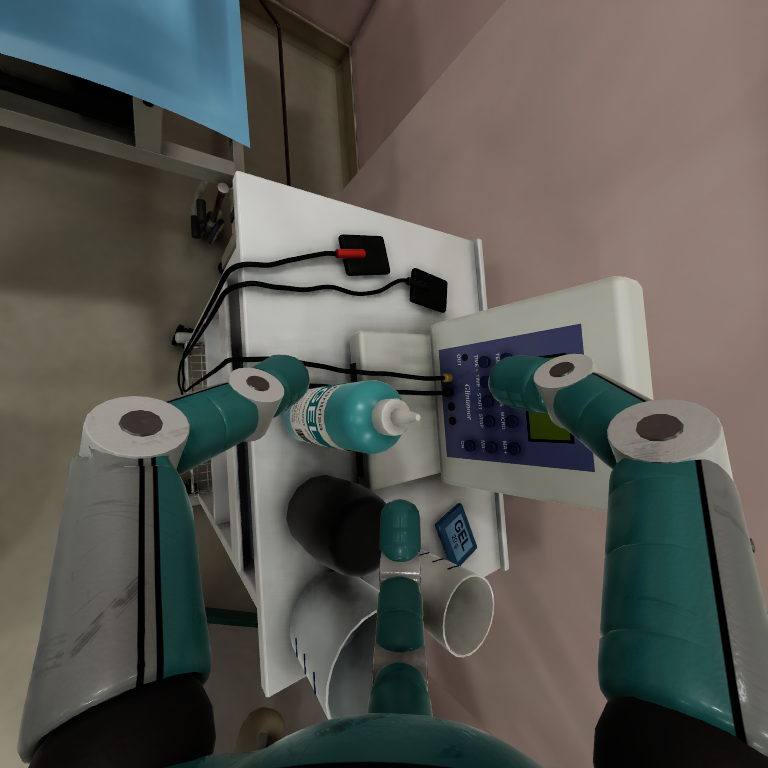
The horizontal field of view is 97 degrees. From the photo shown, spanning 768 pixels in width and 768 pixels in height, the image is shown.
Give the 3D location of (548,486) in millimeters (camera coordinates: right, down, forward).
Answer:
(147, 92, 302)

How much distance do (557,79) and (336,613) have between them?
2.444ft

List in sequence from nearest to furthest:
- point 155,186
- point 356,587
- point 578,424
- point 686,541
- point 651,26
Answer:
point 686,541 < point 578,424 < point 356,587 < point 651,26 < point 155,186

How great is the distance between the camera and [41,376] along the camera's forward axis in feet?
2.864

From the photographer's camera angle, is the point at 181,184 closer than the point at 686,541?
No

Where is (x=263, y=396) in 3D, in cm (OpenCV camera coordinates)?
(-3.4, 0.4, 9.6)

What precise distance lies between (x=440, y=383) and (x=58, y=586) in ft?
1.177

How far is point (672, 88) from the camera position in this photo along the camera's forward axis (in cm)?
39.7

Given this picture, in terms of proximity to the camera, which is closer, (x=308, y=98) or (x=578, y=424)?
(x=578, y=424)

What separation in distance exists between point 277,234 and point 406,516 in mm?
301

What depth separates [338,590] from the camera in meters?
0.302

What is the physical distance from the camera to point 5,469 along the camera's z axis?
0.826 metres

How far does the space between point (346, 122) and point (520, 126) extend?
3.834 ft

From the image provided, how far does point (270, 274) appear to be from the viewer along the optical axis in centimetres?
32.7

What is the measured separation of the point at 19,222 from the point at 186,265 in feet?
1.227

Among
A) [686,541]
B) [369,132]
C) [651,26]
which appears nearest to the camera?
[686,541]

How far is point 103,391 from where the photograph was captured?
94.1 cm

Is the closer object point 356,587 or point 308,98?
point 356,587

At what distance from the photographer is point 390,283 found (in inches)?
15.69

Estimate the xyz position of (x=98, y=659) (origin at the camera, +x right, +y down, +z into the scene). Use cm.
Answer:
(-3.4, 3.3, 4.0)

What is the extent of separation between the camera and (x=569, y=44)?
489mm

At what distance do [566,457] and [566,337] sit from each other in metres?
0.103

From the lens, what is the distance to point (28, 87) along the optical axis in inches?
27.49
